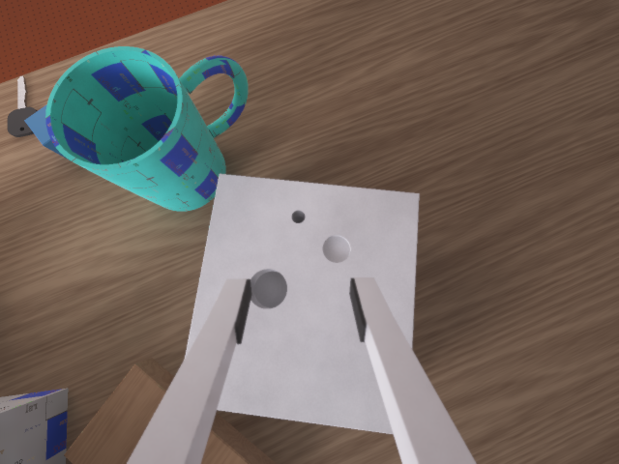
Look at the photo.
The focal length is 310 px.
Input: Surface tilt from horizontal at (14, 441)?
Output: 90°.
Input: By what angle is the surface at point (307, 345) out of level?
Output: 0°.
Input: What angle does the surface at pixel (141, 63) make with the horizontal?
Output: 89°.
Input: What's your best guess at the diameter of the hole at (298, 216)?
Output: 0.8 cm.
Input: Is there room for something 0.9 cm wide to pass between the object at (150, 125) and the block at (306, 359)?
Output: Yes.
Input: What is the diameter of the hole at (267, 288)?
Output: 2.3 cm.
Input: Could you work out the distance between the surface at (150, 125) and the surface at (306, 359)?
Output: 20.7 cm.
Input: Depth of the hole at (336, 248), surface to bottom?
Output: 0.3 cm.
